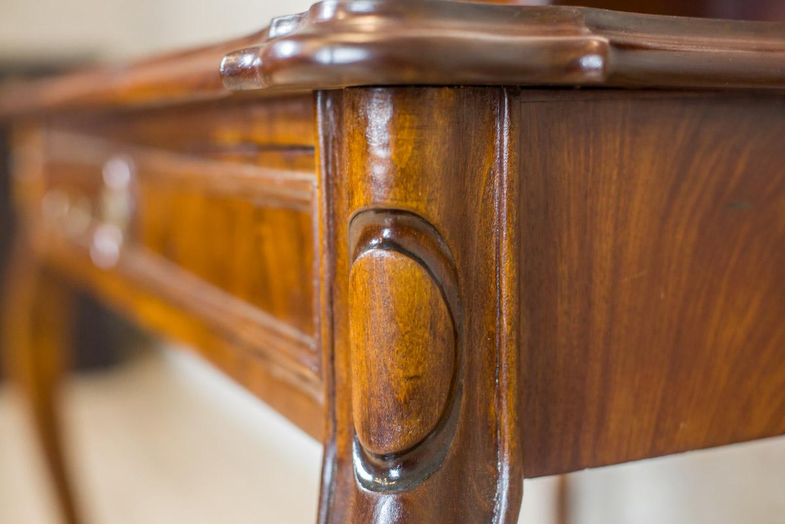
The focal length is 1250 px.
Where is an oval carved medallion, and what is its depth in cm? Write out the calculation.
Location: (398, 351)
Opposite edges: (395, 251), (400, 452)
Size in the image = √((400 − 395)² + (452 − 251)²) = 201 px
Actual size ≈ 6.7 cm
Distance = focal length × actual size ÷ size in the image = 1250 × 6.7 ÷ 201 = 41.7 cm
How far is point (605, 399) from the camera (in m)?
0.460
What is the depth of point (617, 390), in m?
0.461
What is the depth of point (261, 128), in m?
0.532
